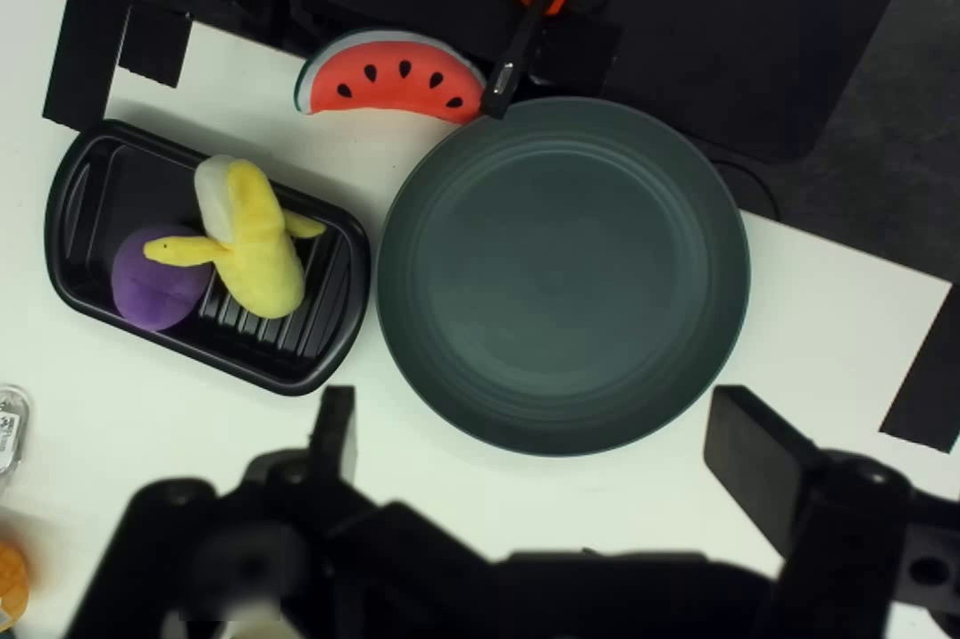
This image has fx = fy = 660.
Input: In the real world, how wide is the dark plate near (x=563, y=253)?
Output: About 25.0 cm
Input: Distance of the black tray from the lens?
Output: About 51.7 cm
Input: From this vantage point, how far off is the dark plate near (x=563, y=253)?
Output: About 47.3 cm
